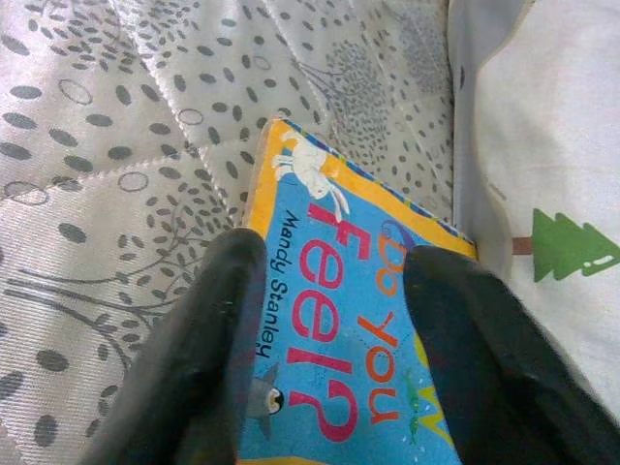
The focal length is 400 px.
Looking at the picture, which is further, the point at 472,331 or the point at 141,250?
the point at 141,250

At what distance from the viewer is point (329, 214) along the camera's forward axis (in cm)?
17.5

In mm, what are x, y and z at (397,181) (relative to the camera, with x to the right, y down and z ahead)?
(49, -29, 228)

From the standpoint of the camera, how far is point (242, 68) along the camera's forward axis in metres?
0.179

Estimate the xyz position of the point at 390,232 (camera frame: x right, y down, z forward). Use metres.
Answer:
(0.040, 0.000, 0.203)

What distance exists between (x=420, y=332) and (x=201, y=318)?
0.180 feet

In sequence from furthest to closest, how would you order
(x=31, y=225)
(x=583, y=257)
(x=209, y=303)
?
(x=583, y=257) > (x=31, y=225) > (x=209, y=303)

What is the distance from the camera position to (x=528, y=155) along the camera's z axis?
0.839 ft

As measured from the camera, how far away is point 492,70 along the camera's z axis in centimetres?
31.6

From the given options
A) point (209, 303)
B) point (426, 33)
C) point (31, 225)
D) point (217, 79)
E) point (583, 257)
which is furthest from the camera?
point (426, 33)

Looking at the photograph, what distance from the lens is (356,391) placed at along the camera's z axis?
15.1cm

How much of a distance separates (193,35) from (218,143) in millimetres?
52

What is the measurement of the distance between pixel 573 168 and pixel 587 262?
0.177 feet

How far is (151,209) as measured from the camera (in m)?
0.135

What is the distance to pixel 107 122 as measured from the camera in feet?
0.444

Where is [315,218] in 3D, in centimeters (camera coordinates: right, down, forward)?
(0.1, -0.6, 16.8)

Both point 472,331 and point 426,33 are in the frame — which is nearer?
point 472,331

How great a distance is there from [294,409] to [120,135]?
0.364ft

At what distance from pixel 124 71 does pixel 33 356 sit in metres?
0.101

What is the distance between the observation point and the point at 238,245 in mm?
93

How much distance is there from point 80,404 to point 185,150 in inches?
3.55

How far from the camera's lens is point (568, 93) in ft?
0.786

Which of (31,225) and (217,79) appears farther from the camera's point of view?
(217,79)
